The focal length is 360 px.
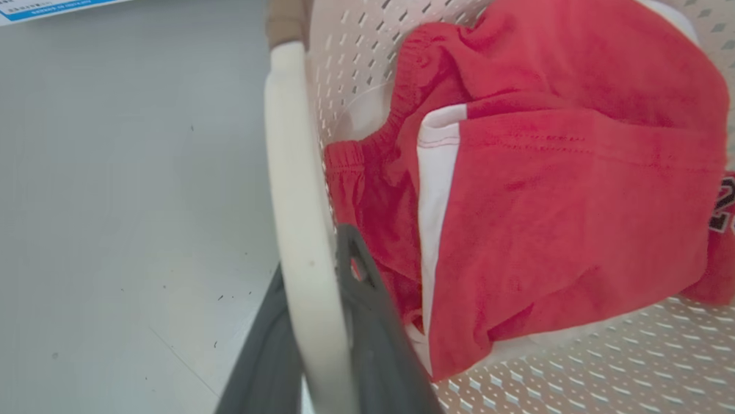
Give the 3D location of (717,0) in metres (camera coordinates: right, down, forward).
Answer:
(0.191, -0.112, 0.195)

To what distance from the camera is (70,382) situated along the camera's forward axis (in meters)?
0.22

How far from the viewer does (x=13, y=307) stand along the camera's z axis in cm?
21.6

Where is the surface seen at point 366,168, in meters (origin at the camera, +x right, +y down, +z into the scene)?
(-0.001, -0.021, 0.198)

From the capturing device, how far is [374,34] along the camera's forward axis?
0.561 feet

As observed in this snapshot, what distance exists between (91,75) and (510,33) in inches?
10.08

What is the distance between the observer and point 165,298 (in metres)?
0.23

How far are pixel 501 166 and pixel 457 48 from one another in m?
0.06

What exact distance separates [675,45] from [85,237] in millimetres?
360

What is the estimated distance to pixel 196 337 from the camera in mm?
232

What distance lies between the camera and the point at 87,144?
218 mm

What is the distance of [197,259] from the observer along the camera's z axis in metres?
0.23

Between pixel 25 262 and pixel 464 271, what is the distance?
0.28m

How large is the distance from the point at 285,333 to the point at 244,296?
0.598 feet

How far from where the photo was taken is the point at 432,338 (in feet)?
0.56

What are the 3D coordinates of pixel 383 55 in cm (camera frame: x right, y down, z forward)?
(0.9, -8.1, 18.9)

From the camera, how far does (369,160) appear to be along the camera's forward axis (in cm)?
20.0

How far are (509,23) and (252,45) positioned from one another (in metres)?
0.15
